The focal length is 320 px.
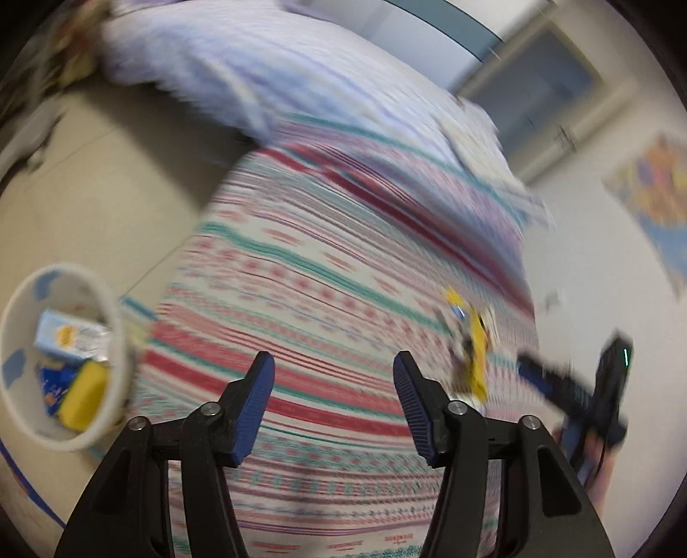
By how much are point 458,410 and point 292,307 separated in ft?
0.709

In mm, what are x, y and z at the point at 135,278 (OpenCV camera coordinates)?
(-434, -31, 474)

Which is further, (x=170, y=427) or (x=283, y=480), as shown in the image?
(x=283, y=480)

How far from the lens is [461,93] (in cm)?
175.4

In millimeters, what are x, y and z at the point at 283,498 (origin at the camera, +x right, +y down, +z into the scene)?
(-45, 178, 181)

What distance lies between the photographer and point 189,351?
20.6 centimetres

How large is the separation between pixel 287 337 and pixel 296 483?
0.139m

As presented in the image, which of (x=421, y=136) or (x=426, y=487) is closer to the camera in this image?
(x=426, y=487)

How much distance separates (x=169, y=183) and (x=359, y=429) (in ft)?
2.409

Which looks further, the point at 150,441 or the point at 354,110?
the point at 354,110

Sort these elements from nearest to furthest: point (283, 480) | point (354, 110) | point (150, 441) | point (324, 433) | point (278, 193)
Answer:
point (150, 441) → point (283, 480) → point (324, 433) → point (278, 193) → point (354, 110)

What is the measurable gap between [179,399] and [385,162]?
1.273ft

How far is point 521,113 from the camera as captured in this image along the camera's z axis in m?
2.115

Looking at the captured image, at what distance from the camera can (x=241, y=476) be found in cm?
17.6

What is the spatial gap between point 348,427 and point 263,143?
0.508 m

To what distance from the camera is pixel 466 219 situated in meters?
0.395

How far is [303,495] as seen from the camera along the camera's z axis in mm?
189

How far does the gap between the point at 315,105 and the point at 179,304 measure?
398mm

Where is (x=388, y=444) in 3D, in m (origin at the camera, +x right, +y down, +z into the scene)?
(0.057, 0.160, 0.251)

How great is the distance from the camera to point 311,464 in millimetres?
208

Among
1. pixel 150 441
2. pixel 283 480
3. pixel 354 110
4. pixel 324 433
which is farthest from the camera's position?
pixel 354 110

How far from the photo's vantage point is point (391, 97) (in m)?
0.421

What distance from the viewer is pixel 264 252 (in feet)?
0.923
